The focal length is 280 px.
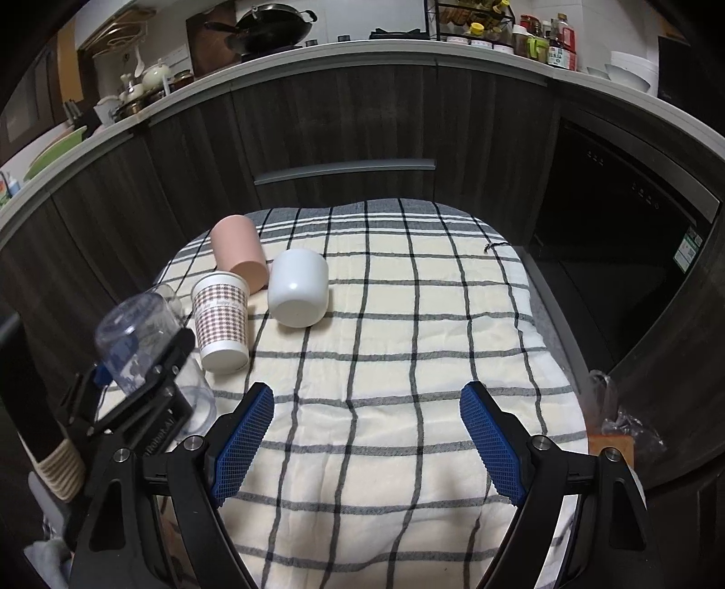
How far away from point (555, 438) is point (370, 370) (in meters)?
0.195

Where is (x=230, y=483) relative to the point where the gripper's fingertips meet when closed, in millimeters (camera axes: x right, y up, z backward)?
(-43, -16, 63)

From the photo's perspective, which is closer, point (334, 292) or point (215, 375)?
point (215, 375)

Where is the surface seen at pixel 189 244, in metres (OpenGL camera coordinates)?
(-0.353, 0.133, -0.463)

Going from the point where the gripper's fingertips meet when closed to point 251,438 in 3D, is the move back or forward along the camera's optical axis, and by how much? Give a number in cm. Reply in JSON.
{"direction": "back", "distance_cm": 4.3}

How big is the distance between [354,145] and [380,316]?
663mm

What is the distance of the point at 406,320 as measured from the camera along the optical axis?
303 mm

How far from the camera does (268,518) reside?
0.172m

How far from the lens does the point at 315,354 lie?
0.929 feet

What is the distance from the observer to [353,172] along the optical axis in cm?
80.4

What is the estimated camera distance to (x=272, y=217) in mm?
485

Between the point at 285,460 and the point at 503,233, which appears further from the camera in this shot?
the point at 503,233

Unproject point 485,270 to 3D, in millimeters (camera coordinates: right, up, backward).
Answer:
(158, 55, -347)

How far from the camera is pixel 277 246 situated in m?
0.417

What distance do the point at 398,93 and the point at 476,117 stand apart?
0.239 meters

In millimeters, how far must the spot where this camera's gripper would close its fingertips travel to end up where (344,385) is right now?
135

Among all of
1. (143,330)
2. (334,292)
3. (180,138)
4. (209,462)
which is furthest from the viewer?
(180,138)

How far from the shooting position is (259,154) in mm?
738

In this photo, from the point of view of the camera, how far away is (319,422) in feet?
0.765

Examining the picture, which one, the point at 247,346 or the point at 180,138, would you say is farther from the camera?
the point at 180,138

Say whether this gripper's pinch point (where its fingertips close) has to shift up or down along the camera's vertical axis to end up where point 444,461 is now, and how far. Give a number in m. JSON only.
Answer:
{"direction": "down", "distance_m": 0.088}

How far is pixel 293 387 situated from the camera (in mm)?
259

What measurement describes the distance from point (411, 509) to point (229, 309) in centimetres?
25.1

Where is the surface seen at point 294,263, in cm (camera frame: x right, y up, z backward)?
(-7.6, 5.0, -28.4)

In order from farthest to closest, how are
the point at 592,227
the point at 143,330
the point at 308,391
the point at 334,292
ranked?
1. the point at 592,227
2. the point at 334,292
3. the point at 308,391
4. the point at 143,330

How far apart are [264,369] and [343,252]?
0.200m

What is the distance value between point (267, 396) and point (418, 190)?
883 millimetres
